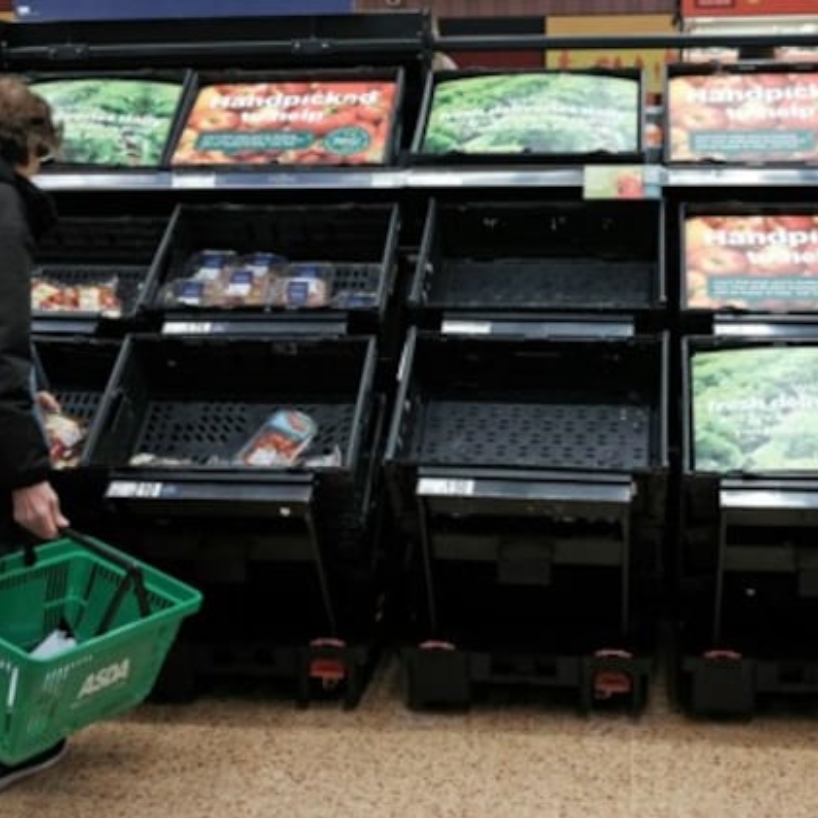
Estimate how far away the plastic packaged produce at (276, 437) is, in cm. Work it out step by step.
Endpoints: (304, 411), (257, 467)
True span ≈ 19.0 cm
Span in the image = √((304 - 257)² + (467 - 411)²) = 73 px
Focal length ≈ 1160 px
Distance from the camera = focal length × true span / span in the image = 1160 × 19.0 / 73 = 301.9 cm
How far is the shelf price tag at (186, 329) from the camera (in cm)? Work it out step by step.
Endpoints: (162, 328), (212, 328)
True span ≈ 13.3 cm
Span in the image = 212 - 162 = 50 px
Distance from the camera = focal length × true span / span in the image = 1160 × 13.3 / 50 = 308.6 cm
